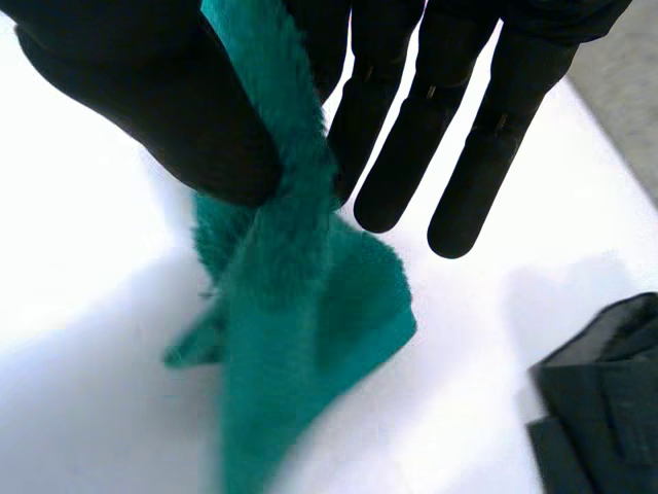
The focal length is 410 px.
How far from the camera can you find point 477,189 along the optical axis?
0.131m

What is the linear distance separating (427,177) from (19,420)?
0.298m

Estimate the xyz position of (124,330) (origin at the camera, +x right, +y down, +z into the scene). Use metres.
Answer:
(-0.094, 0.041, 0.189)

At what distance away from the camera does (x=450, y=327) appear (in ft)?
0.915

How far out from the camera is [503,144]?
0.127m

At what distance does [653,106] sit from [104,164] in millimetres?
642

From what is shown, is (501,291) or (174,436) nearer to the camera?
(174,436)

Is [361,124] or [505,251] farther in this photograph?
[505,251]

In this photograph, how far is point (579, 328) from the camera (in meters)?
0.345

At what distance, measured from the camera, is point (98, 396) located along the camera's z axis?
0.175 meters

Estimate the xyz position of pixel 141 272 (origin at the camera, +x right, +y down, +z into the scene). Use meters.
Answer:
(-0.092, 0.014, 0.203)

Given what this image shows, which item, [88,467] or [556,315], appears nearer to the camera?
[88,467]

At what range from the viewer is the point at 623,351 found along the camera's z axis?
300mm

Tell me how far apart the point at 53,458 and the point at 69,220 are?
106mm

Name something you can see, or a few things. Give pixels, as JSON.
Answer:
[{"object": "towel", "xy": [298, 308]}]

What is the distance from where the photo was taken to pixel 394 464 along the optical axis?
22.3 cm

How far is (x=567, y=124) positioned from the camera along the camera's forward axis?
20.33 inches

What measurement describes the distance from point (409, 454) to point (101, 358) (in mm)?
171
